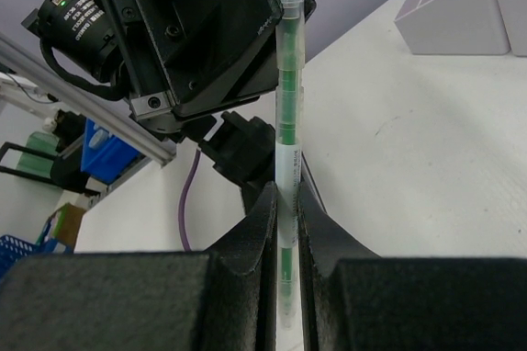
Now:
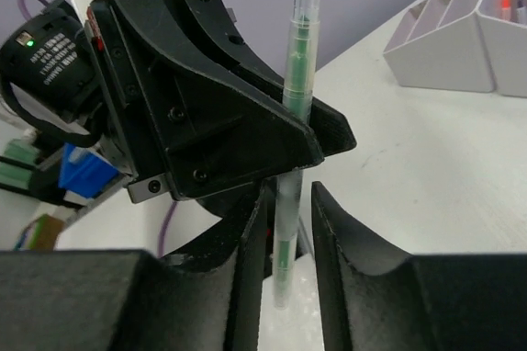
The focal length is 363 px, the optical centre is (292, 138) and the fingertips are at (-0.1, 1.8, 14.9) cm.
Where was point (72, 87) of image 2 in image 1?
[99, 41]
